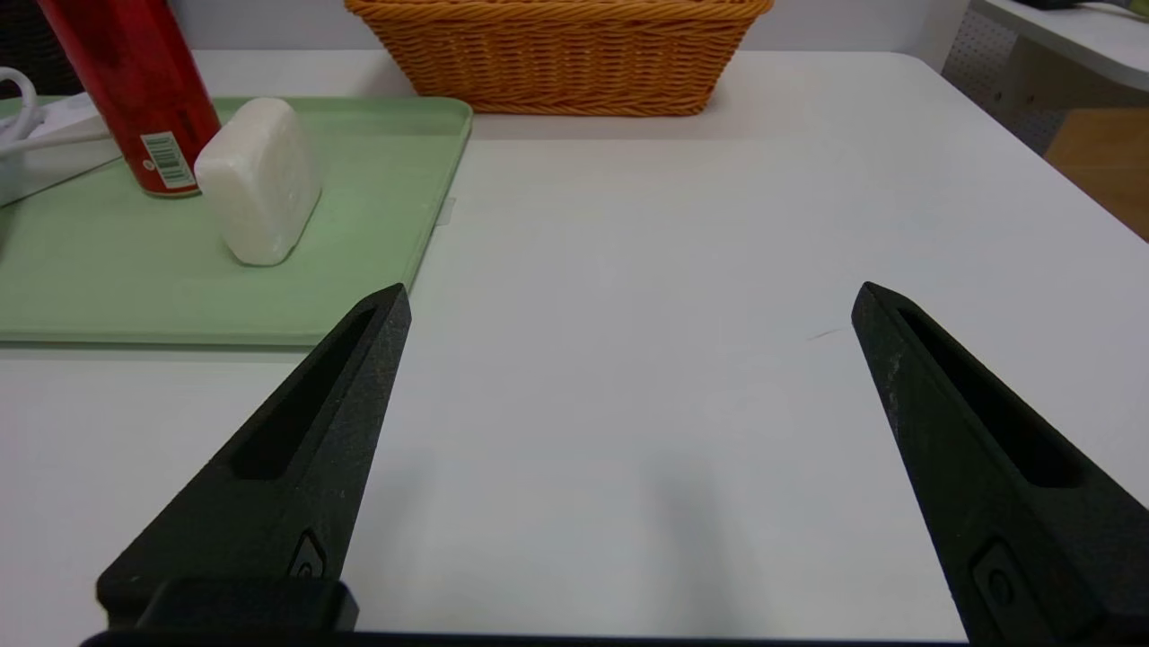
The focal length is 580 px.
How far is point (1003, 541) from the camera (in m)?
0.073
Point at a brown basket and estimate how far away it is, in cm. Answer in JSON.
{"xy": [536, 57], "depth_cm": 41.1}
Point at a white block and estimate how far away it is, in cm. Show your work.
Location: (257, 169)
Edges: (232, 118), (293, 245)
Size in pixels = sqrt((293 - 232)^2 + (245 - 118)^2) = 141 px
Physical size: about 7.0 cm
Depth = focal length * physical size / size in pixels = 580 * 7.0 / 141 = 28.8 cm
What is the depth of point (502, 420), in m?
0.231
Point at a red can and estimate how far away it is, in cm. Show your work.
Location: (121, 39)
Edges: (97, 107), (191, 56)
Size in pixels = sqrt((191 - 97)^2 + (107 - 56)^2) = 107 px
Physical size: about 5.6 cm
Depth = focal length * physical size / size in pixels = 580 * 5.6 / 107 = 30.4 cm
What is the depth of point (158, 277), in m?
0.300
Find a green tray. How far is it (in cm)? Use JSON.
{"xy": [121, 272], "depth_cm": 30.2}
